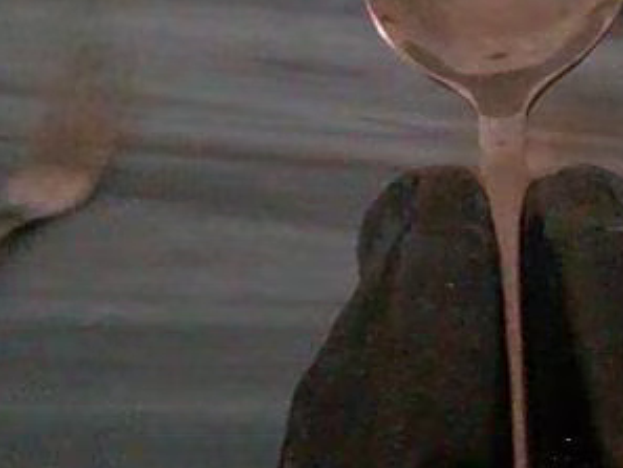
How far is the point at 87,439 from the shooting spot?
183 mm

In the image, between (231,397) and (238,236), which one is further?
(238,236)

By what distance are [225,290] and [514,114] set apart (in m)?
0.117

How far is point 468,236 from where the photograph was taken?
0.260ft

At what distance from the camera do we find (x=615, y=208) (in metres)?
0.082

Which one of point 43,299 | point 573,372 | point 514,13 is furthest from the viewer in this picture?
point 43,299

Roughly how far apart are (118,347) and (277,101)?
13.0 centimetres

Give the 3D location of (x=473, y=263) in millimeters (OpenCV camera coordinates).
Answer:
(14, 2, 74)

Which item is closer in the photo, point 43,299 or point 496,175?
point 496,175

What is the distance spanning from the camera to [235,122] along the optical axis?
0.965ft

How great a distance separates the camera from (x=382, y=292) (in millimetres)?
74

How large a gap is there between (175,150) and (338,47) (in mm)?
105

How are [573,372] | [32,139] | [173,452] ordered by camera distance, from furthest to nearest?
[32,139], [173,452], [573,372]

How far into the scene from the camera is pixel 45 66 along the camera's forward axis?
32.2 cm

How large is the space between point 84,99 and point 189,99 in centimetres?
3.5

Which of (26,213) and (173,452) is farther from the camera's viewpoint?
(26,213)

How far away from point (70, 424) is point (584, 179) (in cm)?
13.0

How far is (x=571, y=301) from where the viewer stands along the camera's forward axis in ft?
0.225

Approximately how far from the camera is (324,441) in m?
0.064

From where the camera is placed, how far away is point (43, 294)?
8.63 inches

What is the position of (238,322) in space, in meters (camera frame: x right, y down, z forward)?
(-0.017, 0.021, 0.213)

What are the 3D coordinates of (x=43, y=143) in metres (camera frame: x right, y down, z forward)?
(-0.084, -0.029, 0.277)
